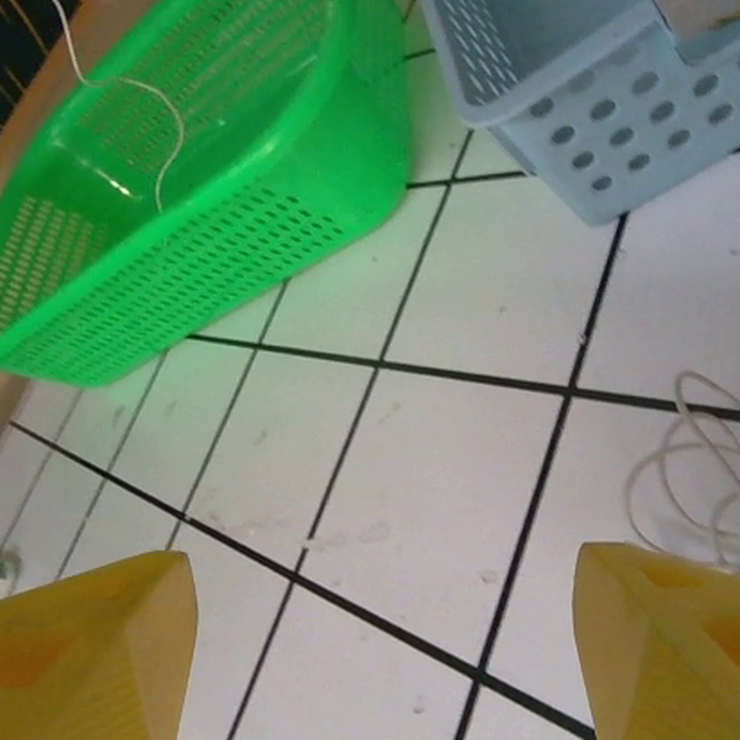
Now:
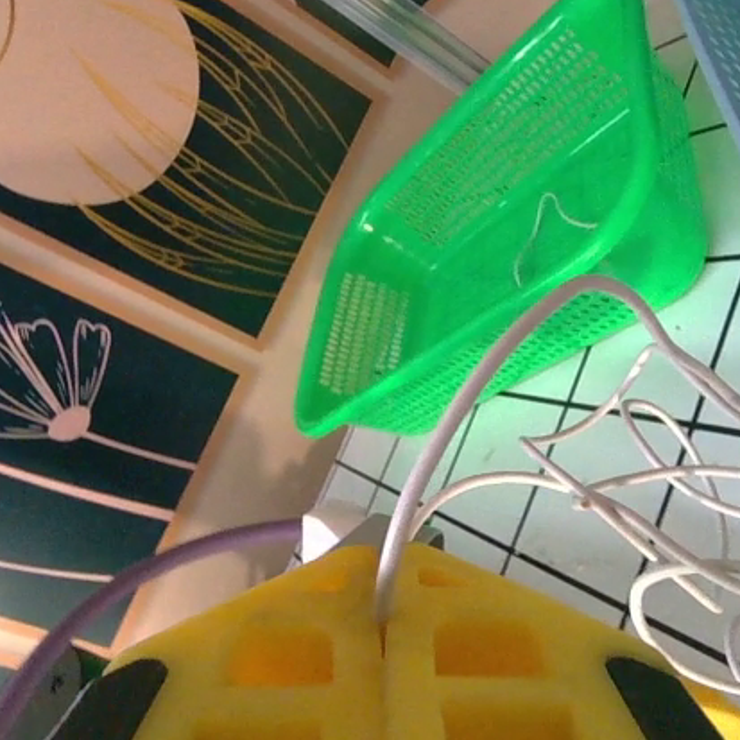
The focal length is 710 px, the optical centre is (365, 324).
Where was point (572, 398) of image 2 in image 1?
[263, 339]
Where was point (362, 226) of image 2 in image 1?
[52, 142]
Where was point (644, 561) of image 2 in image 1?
[316, 520]
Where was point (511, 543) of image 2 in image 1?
[183, 508]
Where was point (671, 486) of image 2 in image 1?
[351, 432]
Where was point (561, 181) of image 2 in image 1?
[277, 105]
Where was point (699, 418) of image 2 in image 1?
[386, 356]
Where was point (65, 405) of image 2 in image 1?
out of view
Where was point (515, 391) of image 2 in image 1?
[204, 333]
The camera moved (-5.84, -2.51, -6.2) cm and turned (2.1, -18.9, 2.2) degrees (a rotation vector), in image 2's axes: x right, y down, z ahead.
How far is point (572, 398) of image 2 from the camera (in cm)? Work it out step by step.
In image 1: (263, 339)
Lens distortion: small
With the camera's turn undone = (263, 339) rotated by (-2.1, 18.9, -2.2) degrees = (501, 365)
Shift in x = 501 - 572 = -71 px
Pixels from centre = 501 - 365 = 136 px
Depth = (focal length · move right - pixels from centre · move ahead) / shift = (710 · (-5.84) - 136 · (-6.2)) / (-71) = (-4146.4 - (-843.2)) / (-71) = -3303.2 / (-71) = 46.5 cm
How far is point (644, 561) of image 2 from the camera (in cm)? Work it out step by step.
In image 1: (316, 520)
Lens distortion: small
With the camera's turn undone = (316, 520) rotated by (-2.1, 18.9, -2.2) degrees = (564, 553)
Shift in x = 564 - 644 = -80 px
Pixels from centre = 564 - 365 = 199 px
Depth = (focal length · move right - pixels from centre · move ahead) / shift = (710 · (-5.84) - 199 · (-6.2)) / (-80) = (-4146.4 - (-1233.8)) / (-80) = -2912.6 / (-80) = 36.4 cm
